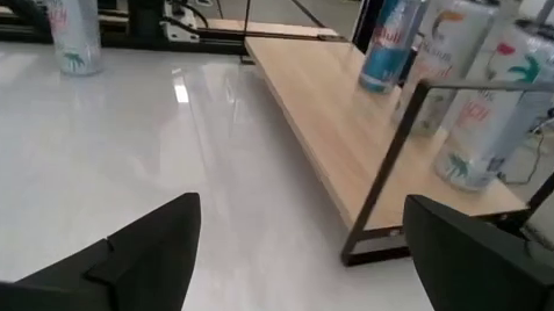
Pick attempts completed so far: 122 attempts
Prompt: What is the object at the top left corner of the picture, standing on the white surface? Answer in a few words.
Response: A pale drink can

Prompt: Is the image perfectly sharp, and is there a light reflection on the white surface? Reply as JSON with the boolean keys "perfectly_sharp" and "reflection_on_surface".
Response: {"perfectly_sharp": false, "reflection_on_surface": true}

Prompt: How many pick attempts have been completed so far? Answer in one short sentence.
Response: So far, 122 attempts have been completed.

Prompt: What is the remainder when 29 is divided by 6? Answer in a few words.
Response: The remainder is 5

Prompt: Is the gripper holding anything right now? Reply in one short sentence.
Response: No, there is nothing between the gripper's fingers.

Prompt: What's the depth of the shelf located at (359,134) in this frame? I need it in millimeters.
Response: 428mm

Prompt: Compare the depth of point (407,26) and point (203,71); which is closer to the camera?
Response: Point (407,26)

